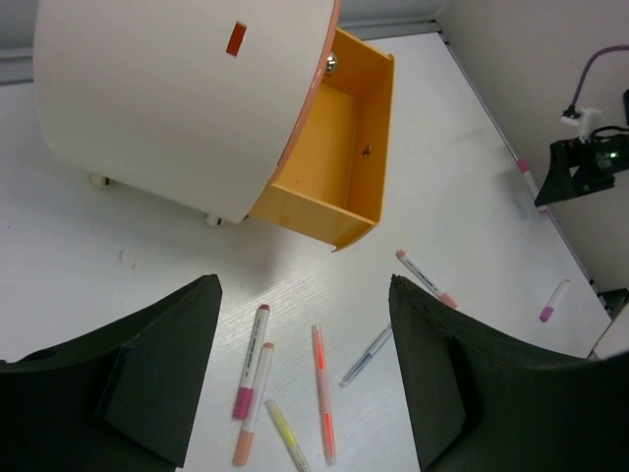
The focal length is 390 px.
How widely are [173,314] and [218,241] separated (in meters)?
0.356

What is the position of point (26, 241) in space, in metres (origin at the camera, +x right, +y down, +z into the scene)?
(-0.280, 0.005, 0.365)

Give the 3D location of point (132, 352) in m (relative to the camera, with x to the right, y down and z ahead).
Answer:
(-0.040, 0.025, 0.082)

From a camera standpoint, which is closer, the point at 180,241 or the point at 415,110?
the point at 180,241

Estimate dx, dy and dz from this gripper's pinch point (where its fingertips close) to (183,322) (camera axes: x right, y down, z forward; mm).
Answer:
(-33, 6, -38)

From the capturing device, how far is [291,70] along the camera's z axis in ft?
0.854

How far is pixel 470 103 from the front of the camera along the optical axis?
79.3cm

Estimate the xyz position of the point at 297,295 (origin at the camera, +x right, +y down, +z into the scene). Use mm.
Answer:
(-26, 72, 474)

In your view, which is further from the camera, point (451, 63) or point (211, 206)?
point (451, 63)

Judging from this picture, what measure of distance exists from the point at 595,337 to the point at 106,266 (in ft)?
2.702

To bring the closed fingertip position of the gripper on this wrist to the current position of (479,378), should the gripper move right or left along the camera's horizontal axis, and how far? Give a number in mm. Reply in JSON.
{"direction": "right", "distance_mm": 35}

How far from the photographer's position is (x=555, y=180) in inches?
26.01

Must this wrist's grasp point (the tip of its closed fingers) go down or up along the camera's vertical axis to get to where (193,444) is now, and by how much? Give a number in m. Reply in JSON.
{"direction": "down", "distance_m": 0.184}

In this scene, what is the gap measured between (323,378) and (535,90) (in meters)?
0.747

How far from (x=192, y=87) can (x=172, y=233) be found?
218 millimetres

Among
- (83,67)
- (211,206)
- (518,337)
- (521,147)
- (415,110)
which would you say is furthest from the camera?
(521,147)

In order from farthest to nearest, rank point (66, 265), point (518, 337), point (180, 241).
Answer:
point (518, 337) → point (180, 241) → point (66, 265)

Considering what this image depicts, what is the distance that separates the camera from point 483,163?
29.21 inches

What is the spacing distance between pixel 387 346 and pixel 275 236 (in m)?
0.207

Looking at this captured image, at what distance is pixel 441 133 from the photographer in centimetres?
71.5

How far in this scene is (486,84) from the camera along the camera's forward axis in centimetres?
87.8

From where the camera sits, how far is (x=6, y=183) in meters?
0.374

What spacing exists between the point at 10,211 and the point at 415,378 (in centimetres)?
41.9

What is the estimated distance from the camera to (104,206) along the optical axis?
1.337 ft

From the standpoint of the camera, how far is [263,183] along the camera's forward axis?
29.9cm

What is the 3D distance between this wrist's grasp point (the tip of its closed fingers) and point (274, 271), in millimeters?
326

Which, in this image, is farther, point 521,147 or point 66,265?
point 521,147
